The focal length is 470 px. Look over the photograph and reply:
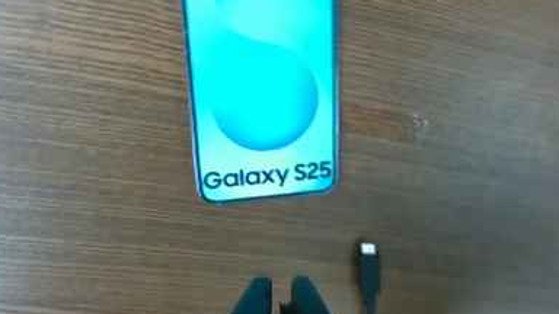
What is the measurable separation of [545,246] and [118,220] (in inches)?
9.91

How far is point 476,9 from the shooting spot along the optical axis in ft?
0.775

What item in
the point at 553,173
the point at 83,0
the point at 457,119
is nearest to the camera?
the point at 83,0

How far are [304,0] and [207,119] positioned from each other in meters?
0.071

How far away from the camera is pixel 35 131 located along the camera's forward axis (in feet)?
0.705

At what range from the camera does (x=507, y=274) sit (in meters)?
0.293

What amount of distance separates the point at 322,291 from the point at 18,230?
16.0cm

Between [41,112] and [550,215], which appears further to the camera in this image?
[550,215]

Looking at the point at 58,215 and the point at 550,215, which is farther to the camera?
the point at 550,215

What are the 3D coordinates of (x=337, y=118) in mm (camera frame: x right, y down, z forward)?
(29, -19, 234)

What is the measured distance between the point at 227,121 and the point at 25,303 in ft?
0.450

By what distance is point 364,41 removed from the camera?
0.756ft

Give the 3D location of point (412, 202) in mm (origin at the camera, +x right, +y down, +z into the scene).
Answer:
(74, 25, 264)

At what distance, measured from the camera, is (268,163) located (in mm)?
232

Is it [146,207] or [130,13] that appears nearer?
[130,13]

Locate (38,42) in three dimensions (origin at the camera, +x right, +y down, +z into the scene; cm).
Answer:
(-10.5, -5.0, 20.4)

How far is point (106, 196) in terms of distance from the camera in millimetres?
230

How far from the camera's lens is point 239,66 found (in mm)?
215

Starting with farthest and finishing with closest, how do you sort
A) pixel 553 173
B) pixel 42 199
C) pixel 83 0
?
pixel 553 173, pixel 42 199, pixel 83 0

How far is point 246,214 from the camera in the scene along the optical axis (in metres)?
0.247

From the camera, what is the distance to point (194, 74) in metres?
0.213

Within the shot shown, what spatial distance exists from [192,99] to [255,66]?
0.033m

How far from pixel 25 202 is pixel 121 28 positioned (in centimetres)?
9.4
